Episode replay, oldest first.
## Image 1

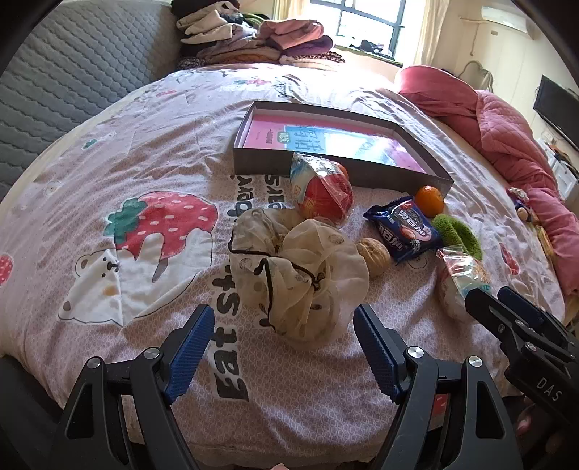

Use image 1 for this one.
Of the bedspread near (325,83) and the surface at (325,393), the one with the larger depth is the bedspread near (325,83).
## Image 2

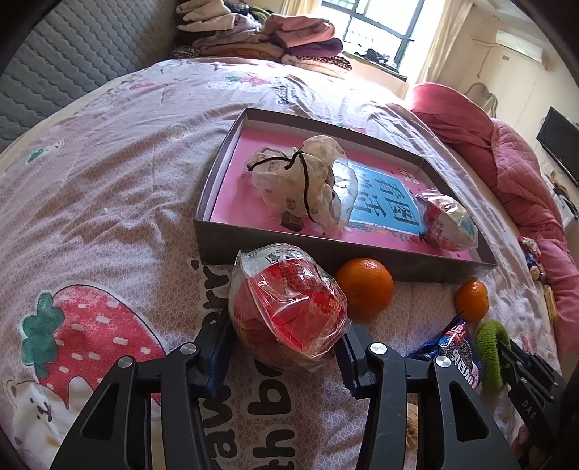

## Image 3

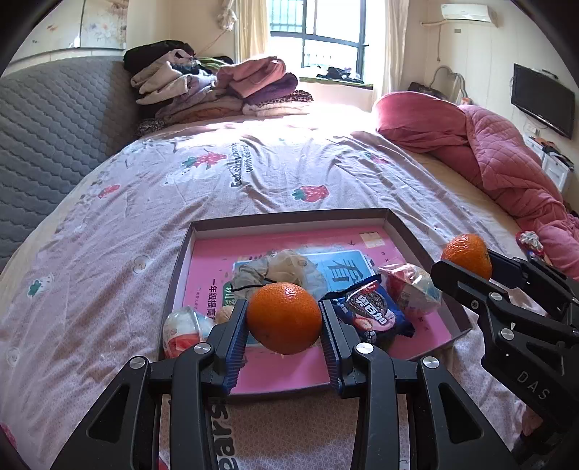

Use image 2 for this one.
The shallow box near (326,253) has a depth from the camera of 5.3 inches.
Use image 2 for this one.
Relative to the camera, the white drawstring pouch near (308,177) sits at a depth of 5.9 inches.
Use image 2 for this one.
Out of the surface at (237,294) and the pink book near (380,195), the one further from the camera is the pink book near (380,195).
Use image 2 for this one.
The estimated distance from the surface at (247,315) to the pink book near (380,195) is 8.5 inches.
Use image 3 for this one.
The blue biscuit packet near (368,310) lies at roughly 6.8 inches from the camera.
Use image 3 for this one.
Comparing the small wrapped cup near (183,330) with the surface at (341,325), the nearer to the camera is the surface at (341,325).
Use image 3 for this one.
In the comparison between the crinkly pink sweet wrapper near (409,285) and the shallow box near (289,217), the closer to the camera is the crinkly pink sweet wrapper.
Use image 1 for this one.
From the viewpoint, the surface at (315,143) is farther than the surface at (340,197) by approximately 5.9 inches.
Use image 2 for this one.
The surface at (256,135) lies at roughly 10.3 inches from the camera.
